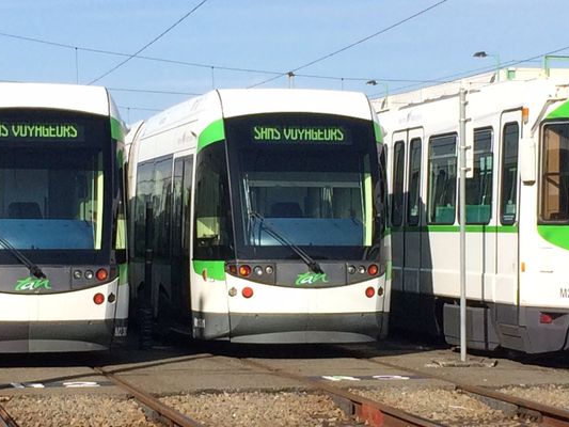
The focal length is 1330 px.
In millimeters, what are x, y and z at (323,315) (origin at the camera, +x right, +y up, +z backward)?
(471, -1216, -15870)

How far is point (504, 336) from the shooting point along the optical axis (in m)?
15.8

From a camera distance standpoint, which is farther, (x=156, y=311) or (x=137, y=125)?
(x=137, y=125)

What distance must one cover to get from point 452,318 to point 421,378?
10.1 feet

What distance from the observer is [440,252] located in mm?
17808

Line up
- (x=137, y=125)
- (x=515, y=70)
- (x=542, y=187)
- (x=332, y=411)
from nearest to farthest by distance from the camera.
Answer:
(x=332, y=411), (x=542, y=187), (x=515, y=70), (x=137, y=125)

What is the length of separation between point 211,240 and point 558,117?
4370 mm

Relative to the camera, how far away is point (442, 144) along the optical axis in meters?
18.1

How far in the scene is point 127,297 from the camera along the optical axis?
605 inches

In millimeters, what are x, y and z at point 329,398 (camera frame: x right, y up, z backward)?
(418, -1725, -12393)

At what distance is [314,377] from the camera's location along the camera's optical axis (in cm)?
1432

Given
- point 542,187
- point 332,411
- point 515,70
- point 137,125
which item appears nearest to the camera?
point 332,411

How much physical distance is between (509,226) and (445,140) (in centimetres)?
273

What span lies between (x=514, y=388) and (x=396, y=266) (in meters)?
6.07

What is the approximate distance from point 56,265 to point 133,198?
7212mm

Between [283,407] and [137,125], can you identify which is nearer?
[283,407]

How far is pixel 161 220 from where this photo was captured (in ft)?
62.4

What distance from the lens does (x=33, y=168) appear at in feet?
49.4

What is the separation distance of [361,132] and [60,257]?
13.5ft

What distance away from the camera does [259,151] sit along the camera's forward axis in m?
16.2

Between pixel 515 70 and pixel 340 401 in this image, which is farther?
pixel 515 70

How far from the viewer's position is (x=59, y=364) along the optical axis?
15807mm

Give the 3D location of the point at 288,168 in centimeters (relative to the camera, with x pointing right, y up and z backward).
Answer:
(5, 55, -1616)
